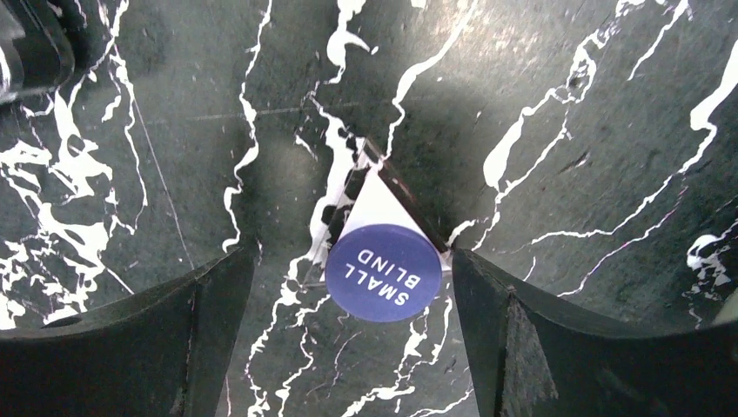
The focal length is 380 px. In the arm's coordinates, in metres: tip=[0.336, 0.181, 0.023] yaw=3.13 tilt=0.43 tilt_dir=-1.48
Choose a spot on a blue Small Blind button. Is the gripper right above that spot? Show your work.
Blue Small Blind button: pixel (383, 265)
Where the gripper would land: (349, 256)
Offset right in the image ≈ 0.013 m
Offset up in the image ≈ -0.003 m
Image right, in the arm's axes = (cos(yaw), sin(yaw)) = (cos(3.13), sin(3.13)) = (-1.000, 0.012)
Image up, in the arm's axes = (-sin(yaw), cos(yaw)) = (-0.012, -1.000)
Move = offset right * image right + offset up * image up = 0.013 * (-1.000, 0.012) + (-0.003) * (-0.012, -1.000) = (-0.013, 0.003) m
Target = tip + move = (0.336, 0.181) + (-0.013, 0.003) = (0.323, 0.184) m
Distance to move = sqrt((-0.013)^2 + 0.003^2) = 0.013 m
Lined up (within 0.02 m)? 0.013 < 0.02, so yes
